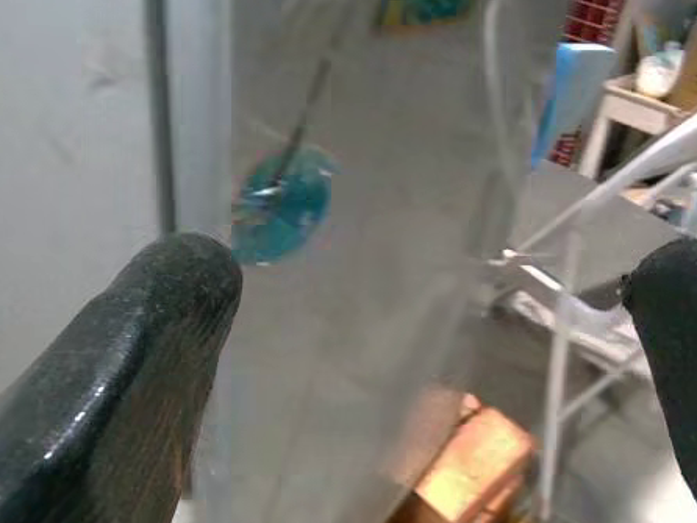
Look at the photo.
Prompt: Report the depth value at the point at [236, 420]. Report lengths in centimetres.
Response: 39.9

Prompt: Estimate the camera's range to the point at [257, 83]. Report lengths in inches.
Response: 10.9

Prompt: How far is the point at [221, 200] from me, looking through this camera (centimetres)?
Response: 29.4

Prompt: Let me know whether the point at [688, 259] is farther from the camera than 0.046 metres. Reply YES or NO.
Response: YES

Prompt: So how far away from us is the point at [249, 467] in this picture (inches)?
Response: 17.4

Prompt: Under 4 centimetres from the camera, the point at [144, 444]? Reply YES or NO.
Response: NO

